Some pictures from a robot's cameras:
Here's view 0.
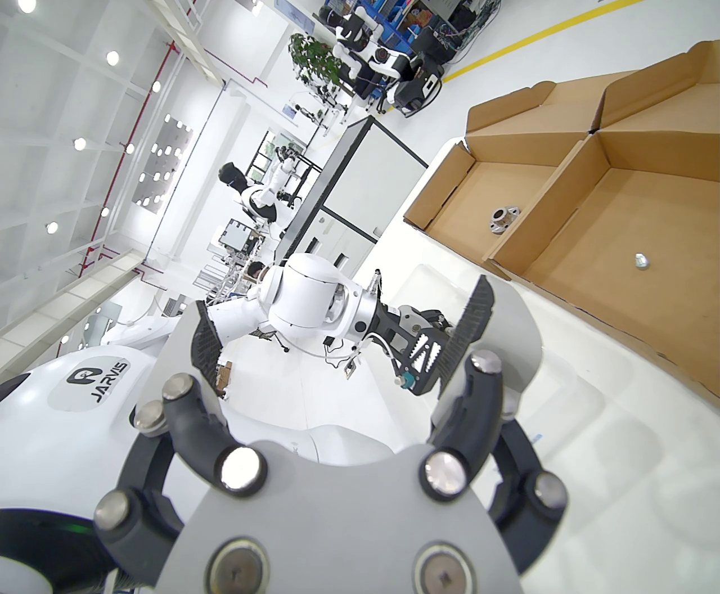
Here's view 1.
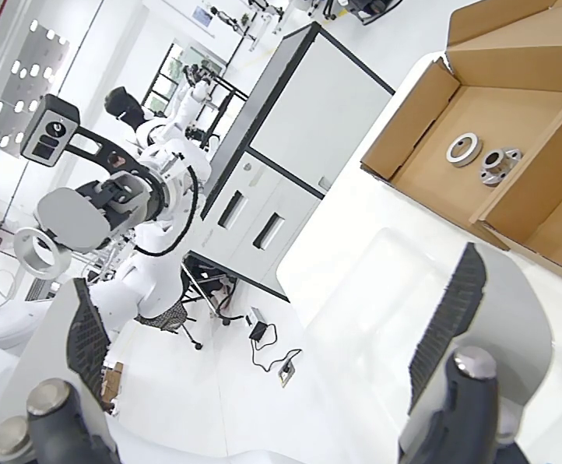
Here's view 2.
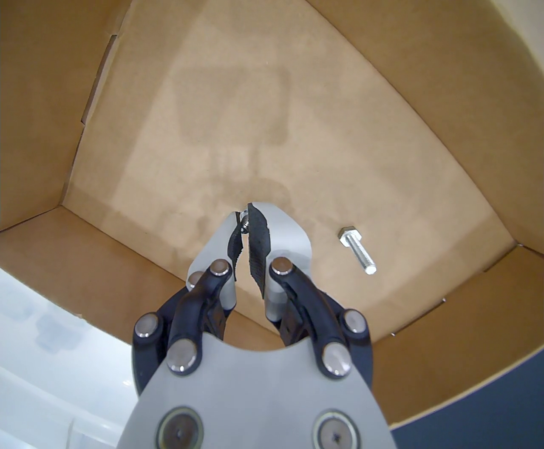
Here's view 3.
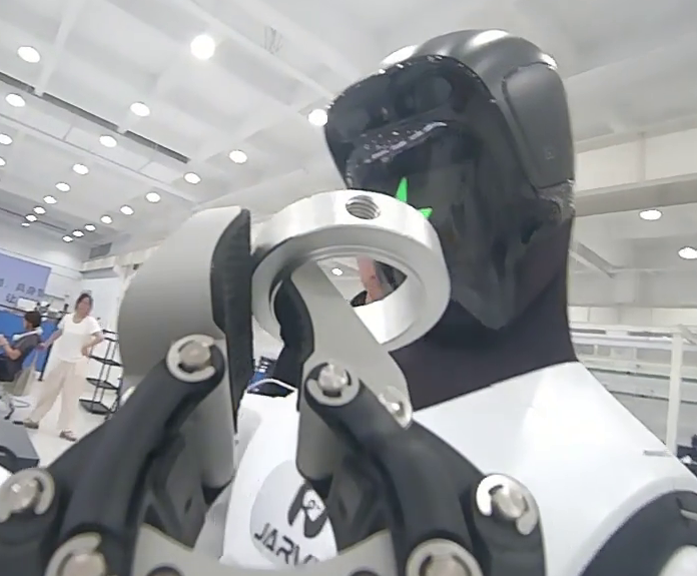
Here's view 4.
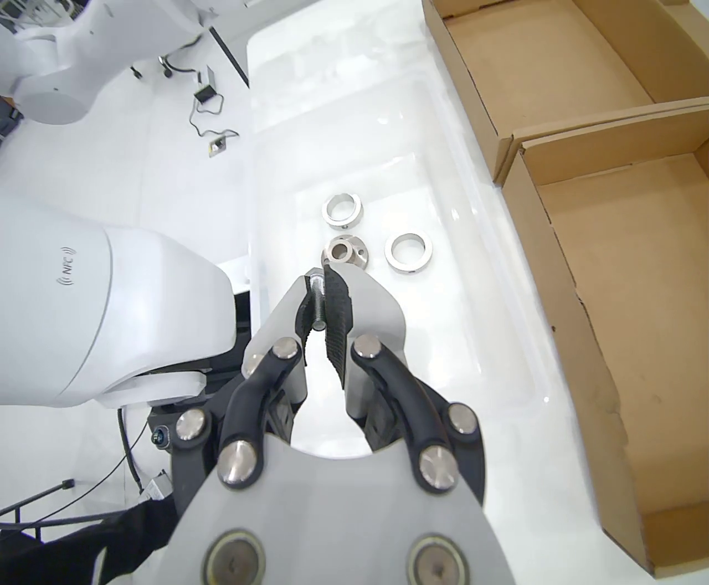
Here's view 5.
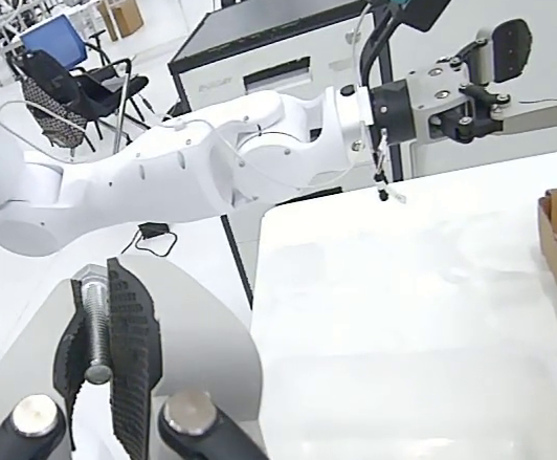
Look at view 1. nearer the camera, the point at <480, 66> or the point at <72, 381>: point at <72, 381>
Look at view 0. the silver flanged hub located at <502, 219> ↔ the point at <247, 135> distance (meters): 4.84
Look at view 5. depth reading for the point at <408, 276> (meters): 0.60
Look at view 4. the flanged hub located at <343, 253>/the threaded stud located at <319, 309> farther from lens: flanged hub
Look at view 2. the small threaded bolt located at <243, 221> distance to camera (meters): 0.13
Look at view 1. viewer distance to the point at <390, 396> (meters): 0.45
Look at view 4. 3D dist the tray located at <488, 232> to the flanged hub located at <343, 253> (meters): 0.16
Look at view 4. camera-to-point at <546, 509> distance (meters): 0.20
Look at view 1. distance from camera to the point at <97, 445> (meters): 0.07
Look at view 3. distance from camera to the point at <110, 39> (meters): 5.51
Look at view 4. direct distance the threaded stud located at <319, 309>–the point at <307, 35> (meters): 0.55
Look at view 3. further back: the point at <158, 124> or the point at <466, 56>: point at <158, 124>
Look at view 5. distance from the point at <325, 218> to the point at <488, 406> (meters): 0.35
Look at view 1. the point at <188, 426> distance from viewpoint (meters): 2.73
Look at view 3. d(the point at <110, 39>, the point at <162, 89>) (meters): 0.96
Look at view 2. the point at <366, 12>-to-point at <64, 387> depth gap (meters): 0.22
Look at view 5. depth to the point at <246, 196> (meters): 0.54
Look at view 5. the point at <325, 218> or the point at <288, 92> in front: point at <325, 218>
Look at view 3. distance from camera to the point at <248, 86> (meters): 6.07
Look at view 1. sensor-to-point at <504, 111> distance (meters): 0.54
